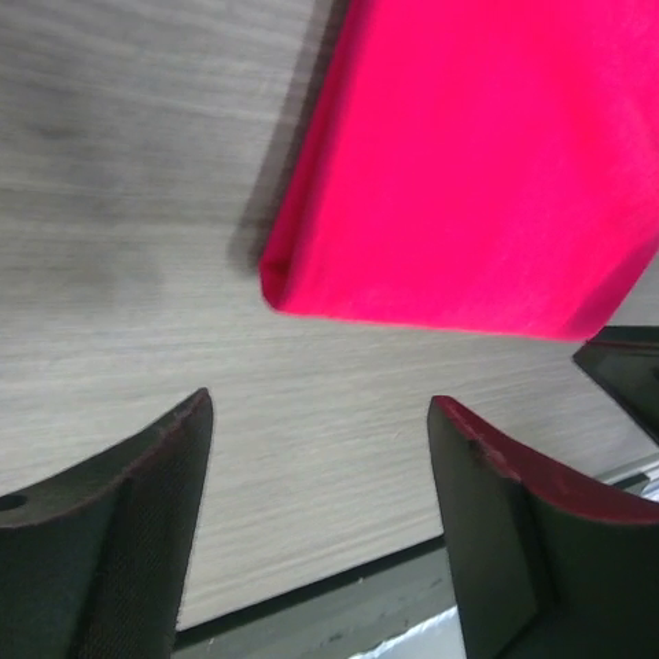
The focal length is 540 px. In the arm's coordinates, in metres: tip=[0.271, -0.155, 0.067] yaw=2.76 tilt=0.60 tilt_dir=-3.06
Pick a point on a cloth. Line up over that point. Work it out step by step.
Cloth: pixel (504, 151)
Going straight down, the gripper lands at: (242, 305)
Error right in the picture ≈ 0.099 m
Error up in the picture ≈ 0.042 m
Picture right, in the arm's axes = (cos(yaw), sin(yaw)) = (cos(2.76), sin(2.76)) = (-0.928, 0.372)
Picture up, in the arm's axes = (-sin(yaw), cos(yaw)) = (-0.372, -0.928)
Move = error right * picture right + error up * picture up = 0.099 * (-0.928, 0.372) + 0.042 * (-0.372, -0.928) = (-0.107, -0.002) m
Target = tip + move = (0.271, -0.155) + (-0.107, -0.002) = (0.164, -0.157) m
Distance to move = sqrt((-0.107)^2 + (-0.002)^2) = 0.107 m
Lined up before moving (within 0.02 m)? 0.107 >= 0.02, so no
